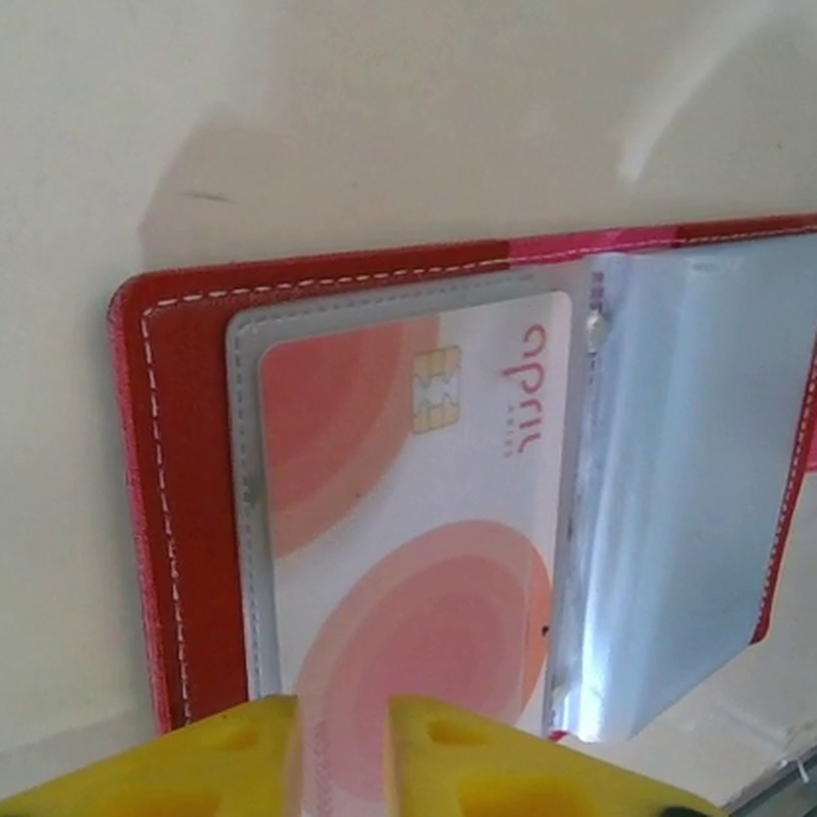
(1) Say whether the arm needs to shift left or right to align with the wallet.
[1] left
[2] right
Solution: 2
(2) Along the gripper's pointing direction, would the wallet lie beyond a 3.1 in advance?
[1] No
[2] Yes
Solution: 1
